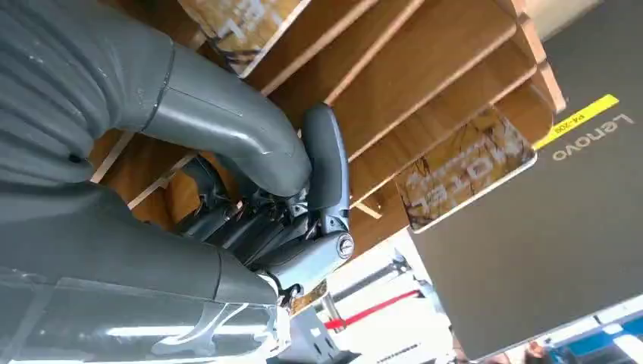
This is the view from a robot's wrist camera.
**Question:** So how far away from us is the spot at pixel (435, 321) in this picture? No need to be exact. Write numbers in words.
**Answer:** Six hundred ninety-four centimetres

